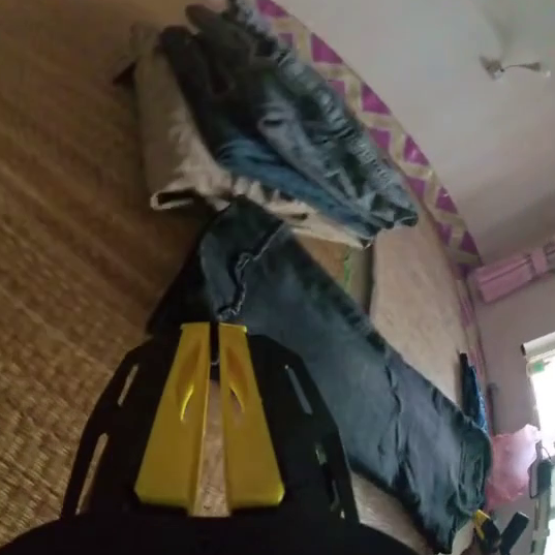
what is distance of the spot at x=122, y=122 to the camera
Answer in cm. Looks like 25.4 cm.
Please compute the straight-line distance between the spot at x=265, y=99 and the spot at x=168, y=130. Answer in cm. About 8.4 cm, straight-line.
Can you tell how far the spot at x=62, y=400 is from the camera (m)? About 0.123 m from the camera.
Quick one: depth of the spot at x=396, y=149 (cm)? It's 163.7 cm away.
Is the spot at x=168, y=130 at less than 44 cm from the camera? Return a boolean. true
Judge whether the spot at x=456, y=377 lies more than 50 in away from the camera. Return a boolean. false
